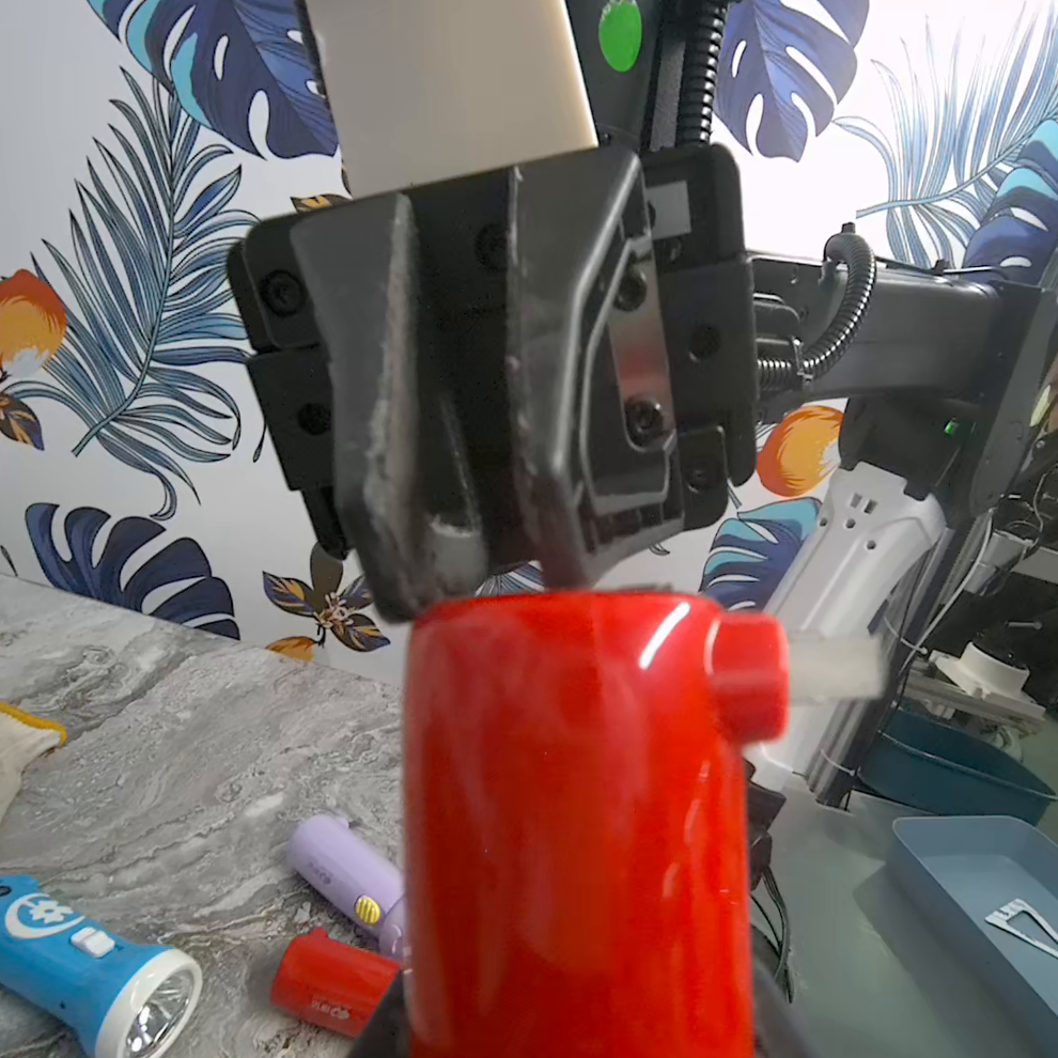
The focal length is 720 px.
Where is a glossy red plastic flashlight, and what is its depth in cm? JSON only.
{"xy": [586, 704], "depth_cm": 6.1}
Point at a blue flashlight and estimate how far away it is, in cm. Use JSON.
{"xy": [108, 985], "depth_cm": 30.6}
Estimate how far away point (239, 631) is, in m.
0.749
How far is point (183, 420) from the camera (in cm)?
67.9
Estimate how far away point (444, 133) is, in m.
0.136
